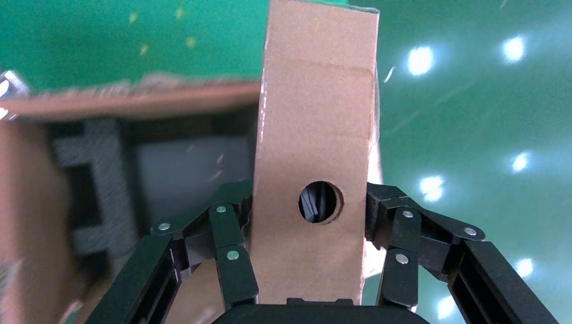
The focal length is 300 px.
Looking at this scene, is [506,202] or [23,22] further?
[506,202]

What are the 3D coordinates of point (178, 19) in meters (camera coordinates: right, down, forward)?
(-0.189, -0.252, 0.504)

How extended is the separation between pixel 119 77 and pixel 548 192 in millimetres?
971

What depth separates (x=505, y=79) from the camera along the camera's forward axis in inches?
26.16

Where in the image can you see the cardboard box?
(314,136)

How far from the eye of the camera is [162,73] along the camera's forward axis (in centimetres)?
50.2

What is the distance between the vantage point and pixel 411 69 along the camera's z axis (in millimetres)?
611

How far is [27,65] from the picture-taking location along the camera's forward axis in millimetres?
450

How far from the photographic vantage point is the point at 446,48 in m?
0.625

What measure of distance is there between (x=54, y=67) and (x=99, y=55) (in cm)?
6.7

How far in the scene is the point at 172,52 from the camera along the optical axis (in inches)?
19.86

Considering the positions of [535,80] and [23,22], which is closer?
[23,22]

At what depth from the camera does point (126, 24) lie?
0.483m

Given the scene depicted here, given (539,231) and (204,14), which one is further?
(539,231)

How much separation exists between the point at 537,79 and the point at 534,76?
13 millimetres

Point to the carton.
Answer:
(135,101)

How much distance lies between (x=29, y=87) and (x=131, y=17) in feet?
0.627

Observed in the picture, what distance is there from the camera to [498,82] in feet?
2.168

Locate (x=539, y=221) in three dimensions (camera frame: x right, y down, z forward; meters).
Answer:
(0.621, 0.137, 0.717)
